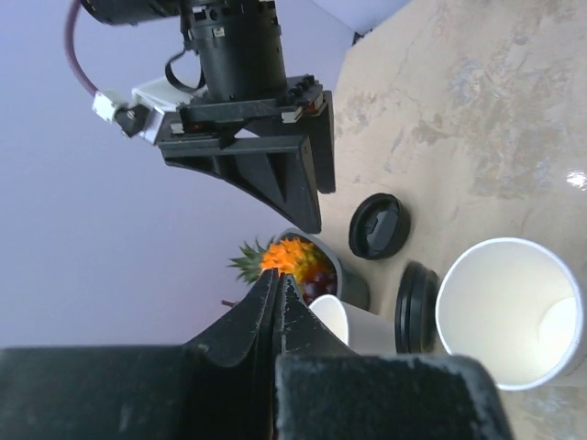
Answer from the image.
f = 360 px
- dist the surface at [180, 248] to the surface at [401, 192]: 39.6 centimetres.
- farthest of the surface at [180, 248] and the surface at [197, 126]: The surface at [180, 248].
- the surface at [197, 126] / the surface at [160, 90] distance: 5.8 centimetres.
